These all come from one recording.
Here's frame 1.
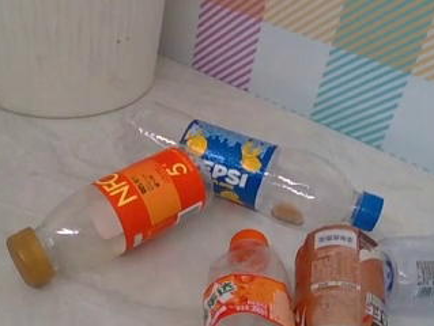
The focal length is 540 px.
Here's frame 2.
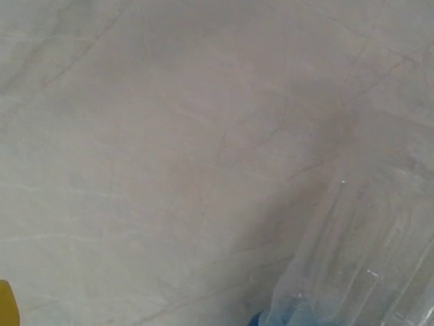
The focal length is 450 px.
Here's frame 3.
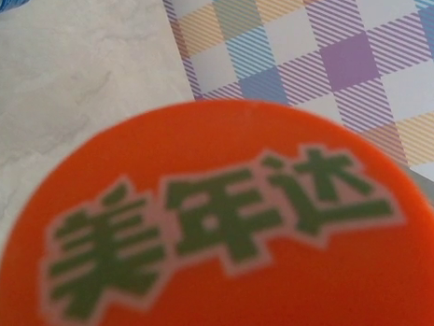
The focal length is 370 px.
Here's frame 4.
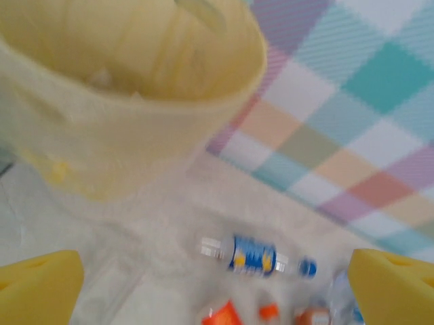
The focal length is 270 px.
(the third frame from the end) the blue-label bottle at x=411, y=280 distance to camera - 15.7 cm
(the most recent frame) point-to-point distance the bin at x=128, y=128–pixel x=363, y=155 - 43.6 cm
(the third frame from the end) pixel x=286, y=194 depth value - 16.2 cm
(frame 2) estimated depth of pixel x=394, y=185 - 15.5 cm
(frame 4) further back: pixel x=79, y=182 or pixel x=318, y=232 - pixel x=318, y=232
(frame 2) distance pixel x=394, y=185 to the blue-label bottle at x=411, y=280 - 3.4 cm
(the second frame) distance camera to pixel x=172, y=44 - 16.4 cm
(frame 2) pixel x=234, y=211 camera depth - 16.6 cm
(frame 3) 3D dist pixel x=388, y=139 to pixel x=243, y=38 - 34.8 cm
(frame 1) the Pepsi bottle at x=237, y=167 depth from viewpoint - 44.5 cm
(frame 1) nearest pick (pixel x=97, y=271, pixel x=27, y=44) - pixel x=97, y=271
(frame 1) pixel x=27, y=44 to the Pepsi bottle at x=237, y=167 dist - 23.6 cm
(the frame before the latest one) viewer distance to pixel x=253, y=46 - 74.4 cm
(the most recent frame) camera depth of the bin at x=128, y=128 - 19.3 cm
